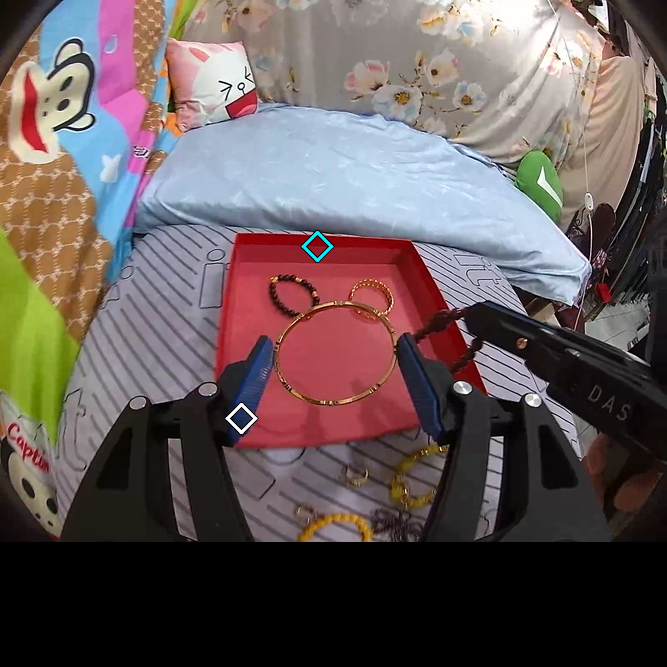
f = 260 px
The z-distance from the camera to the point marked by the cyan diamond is 33.3 centimeters.
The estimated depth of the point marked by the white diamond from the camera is 7.0 centimeters.
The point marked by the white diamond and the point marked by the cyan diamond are 27.5 centimeters apart.
